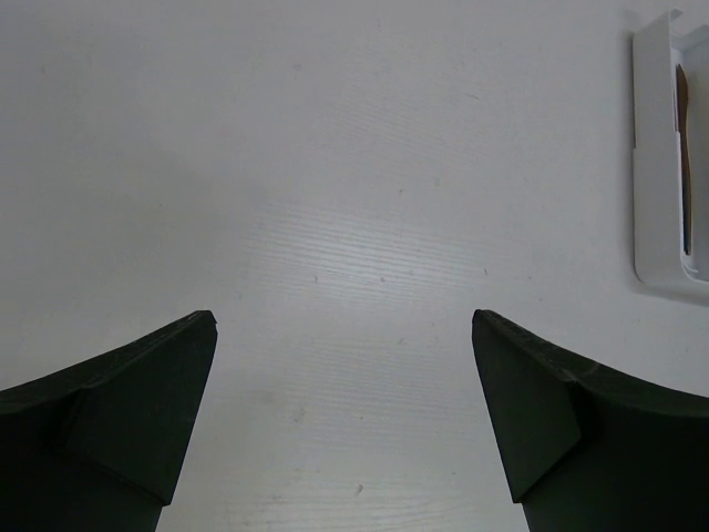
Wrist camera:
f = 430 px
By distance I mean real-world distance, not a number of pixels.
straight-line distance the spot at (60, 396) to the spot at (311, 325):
21.0cm
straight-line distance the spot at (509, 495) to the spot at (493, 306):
14.1cm
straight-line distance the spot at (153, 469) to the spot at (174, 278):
17.0cm
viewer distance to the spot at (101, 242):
24.7cm
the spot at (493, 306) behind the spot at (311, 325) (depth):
5.4cm
